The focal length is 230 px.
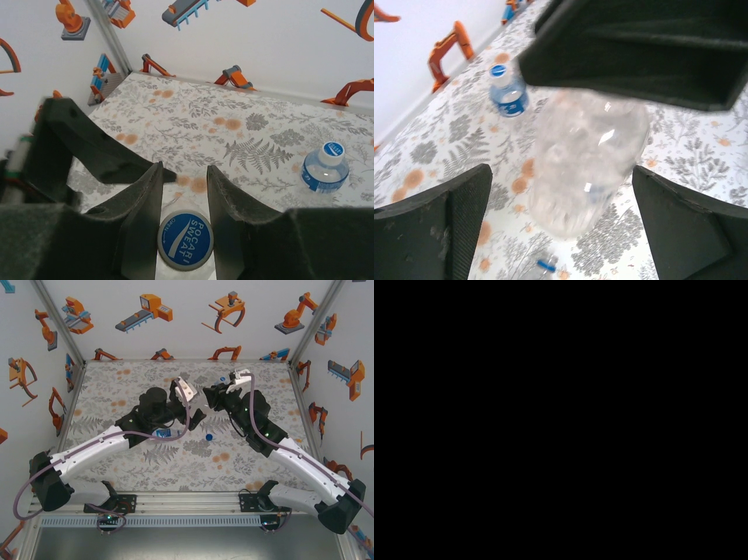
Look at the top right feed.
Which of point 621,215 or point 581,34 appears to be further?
point 621,215

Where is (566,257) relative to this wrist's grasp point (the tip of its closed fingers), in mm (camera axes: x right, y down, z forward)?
(11, 170, 220)

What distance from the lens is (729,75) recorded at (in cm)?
7.0

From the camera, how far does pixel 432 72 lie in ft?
1.91

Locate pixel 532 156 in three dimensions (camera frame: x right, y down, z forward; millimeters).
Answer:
(-54, 32, 461)

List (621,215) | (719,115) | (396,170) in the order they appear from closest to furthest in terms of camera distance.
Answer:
(621,215) < (719,115) < (396,170)

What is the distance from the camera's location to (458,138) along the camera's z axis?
50.7 cm

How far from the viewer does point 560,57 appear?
0.270 ft

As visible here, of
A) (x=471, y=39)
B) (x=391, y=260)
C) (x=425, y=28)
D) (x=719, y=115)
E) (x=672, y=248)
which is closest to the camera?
(x=391, y=260)

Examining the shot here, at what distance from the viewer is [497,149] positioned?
479mm

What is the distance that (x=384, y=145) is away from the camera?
53.1cm

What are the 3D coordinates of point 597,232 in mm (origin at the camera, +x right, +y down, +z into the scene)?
(64, 154, 379)

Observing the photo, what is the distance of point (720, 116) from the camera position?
1.464ft

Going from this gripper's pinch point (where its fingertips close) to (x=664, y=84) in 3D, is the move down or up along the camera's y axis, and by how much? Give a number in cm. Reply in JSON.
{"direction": "up", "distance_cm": 3.9}

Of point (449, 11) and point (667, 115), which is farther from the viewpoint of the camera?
point (449, 11)

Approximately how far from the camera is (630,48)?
0.07 metres

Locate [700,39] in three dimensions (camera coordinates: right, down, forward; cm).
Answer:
(4.1, -2.9, 6.5)

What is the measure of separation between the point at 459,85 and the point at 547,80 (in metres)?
0.57

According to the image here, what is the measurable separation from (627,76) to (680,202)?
0.167ft

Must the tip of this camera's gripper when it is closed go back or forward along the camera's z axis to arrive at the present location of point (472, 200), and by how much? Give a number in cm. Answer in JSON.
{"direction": "back", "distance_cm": 2.9}

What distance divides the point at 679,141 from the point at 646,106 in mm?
99

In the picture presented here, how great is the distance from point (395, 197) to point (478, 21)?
488mm

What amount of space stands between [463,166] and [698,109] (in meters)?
0.47

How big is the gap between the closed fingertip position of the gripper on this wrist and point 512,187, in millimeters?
309

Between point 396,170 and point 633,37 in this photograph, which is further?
point 396,170

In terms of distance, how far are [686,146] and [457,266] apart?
1.422 ft

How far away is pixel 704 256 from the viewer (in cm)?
7.2
